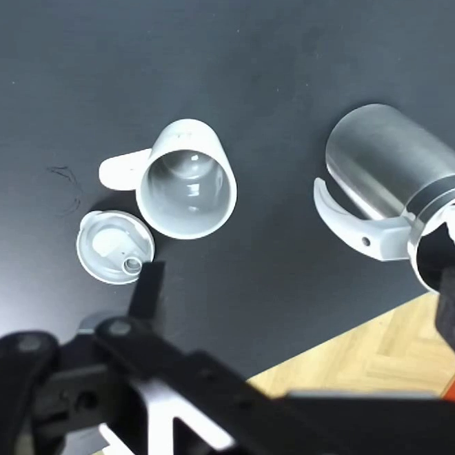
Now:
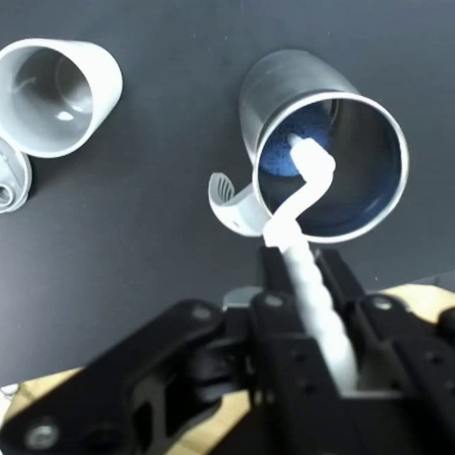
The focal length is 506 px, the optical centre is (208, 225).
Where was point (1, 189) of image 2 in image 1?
[129, 260]
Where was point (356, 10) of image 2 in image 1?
[420, 35]
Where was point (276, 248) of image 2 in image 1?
moved
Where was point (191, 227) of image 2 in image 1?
[300, 254]
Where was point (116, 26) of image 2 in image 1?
[206, 99]
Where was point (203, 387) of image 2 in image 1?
on the gripper
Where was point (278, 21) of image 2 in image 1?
[351, 60]
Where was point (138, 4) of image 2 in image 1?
[223, 76]
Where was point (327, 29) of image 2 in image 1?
[397, 57]
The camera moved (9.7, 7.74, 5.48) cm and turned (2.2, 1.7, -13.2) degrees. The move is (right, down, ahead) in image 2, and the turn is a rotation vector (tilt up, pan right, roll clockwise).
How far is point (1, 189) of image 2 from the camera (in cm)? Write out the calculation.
Match in image 1: (129, 260)
Lens distortion: small
Without the rotation = (129, 260) rotated by (-2.2, -1.7, 13.2) degrees = (105, 259)
Disparity in x = 105 - 1 = 104 px
Pixels from centre = 105 - 208 = -103 px
Depth = (focal length * move right - pixels from centre * move ahead) / disparity = (506 * 9.7 - (-103) * 5.48) / 104 = (4908.2 - (-564.44)) / 104 = 5472.64 / 104 = 52.6 cm
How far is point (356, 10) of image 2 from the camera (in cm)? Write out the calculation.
Match in image 1: (420, 35)
Lens distortion: small
Without the rotation = (420, 35) rotated by (-2.2, -1.7, 13.2) degrees = (435, 109)
Disparity in y = 109 - 10 = 99 px
Pixels from centre = 109 - 225 = -116 px
Depth = (focal length * move down - pixels from centre * move ahead) / disparity = (506 * 7.74 - (-116) * 5.48) / 99 = (3916.44 - (-635.68)) / 99 = 4552.12 / 99 = 46.0 cm
